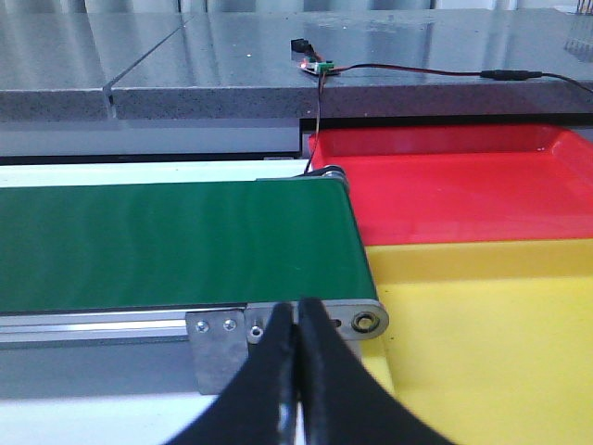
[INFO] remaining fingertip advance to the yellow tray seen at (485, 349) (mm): 164
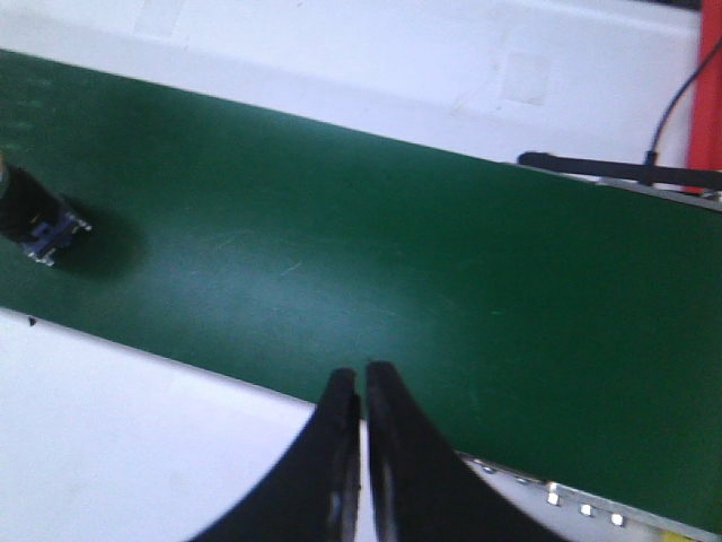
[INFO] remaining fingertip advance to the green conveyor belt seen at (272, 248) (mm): 176
